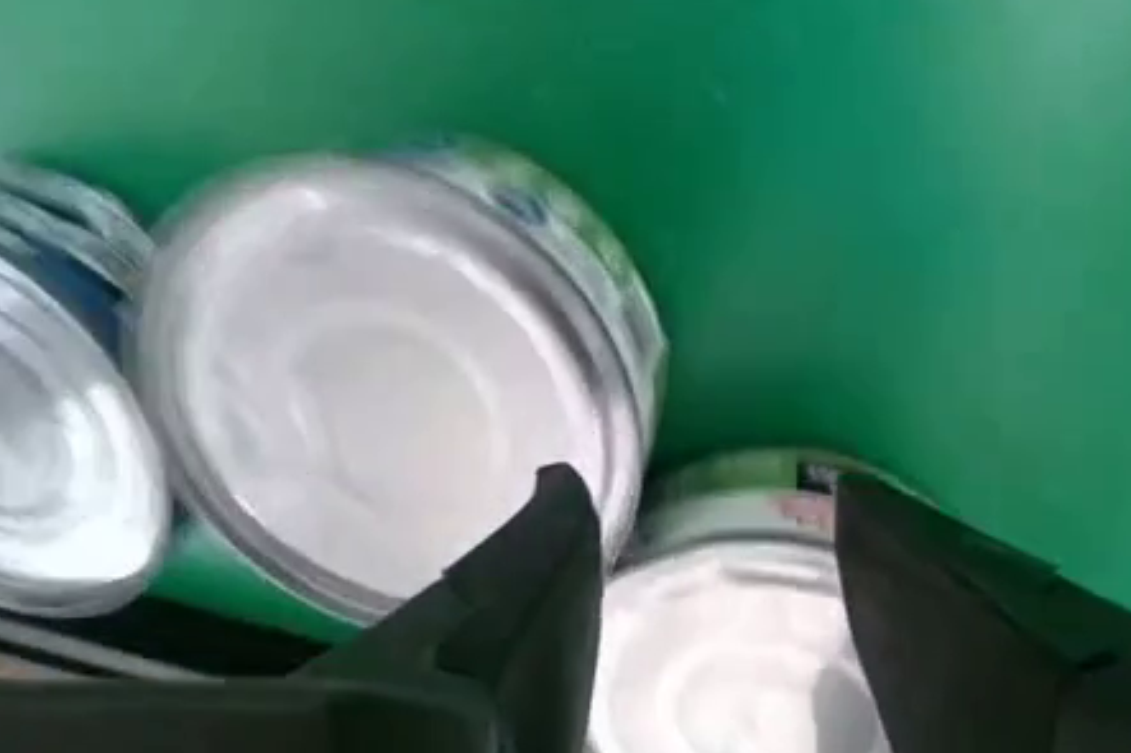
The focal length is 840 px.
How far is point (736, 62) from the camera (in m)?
0.132
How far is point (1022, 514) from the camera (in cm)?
15.5
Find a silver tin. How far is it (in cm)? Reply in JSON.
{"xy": [396, 340], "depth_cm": 12.9}
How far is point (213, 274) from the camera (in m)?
0.131
